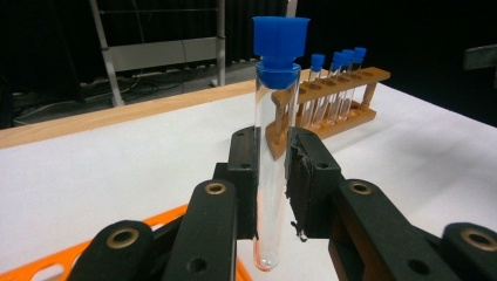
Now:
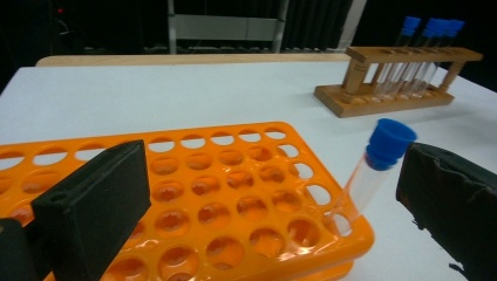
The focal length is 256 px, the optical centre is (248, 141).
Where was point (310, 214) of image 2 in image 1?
out of view
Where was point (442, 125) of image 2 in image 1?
[368, 146]
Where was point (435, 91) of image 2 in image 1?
[359, 109]
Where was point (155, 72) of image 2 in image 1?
[68, 143]
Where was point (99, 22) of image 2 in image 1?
[22, 66]
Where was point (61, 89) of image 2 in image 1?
out of view
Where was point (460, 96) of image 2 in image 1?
[383, 108]
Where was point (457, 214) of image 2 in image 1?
on the gripper
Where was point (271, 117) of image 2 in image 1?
[198, 177]
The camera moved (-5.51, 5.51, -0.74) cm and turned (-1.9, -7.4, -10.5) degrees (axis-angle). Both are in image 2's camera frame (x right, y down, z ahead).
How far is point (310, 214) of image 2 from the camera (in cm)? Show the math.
In image 1: out of view, so can't triangulate
Depth ≈ 15.0 cm
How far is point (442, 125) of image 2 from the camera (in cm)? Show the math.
In image 1: (368, 146)
Lens distortion: small
Corrected for the turn = (368, 146) rotated by (1.9, 7.4, 10.5) degrees = (408, 164)
Disparity in y = 164 - 125 = 39 px
Pixels from centre = 164 - 141 = 23 px
Depth = (focal length * move down - pixels from centre * move ahead) / disparity = (256 * 5.51 - 23 * (-0.74)) / 39 = (1410.56 - (-17.02)) / 39 = 1427.58 / 39 = 36.6 cm
